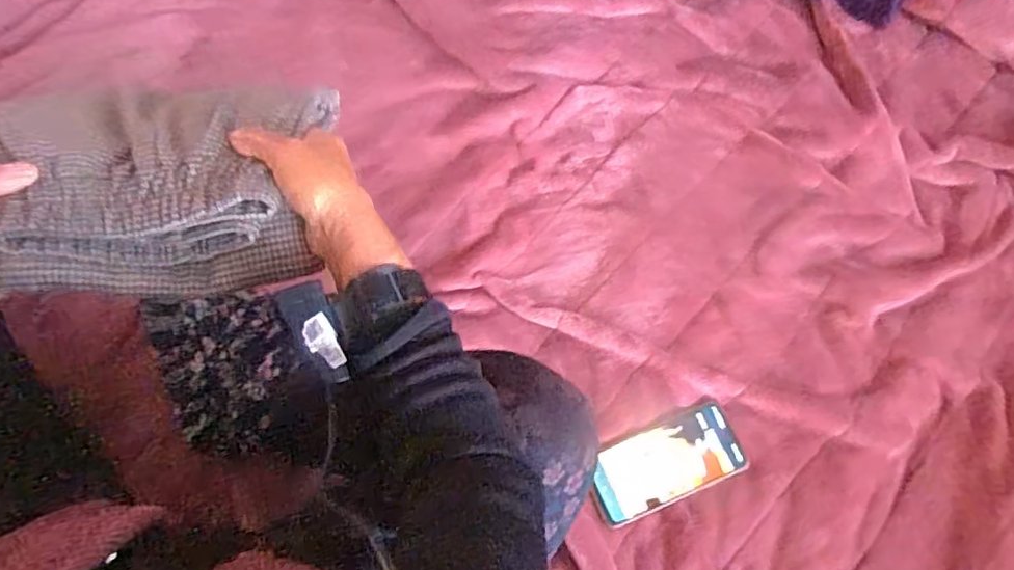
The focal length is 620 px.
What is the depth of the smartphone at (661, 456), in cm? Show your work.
Edges: (595, 495), (733, 432)
Actual span parallel to the image plane ≈ 15.9 cm
Span in pixels = √((733 − 595)² + (495 − 432)²) = 152 px
Distance = focal length × actual span / span in pixels = 620 × 15.9 / 152 = 64.9 cm
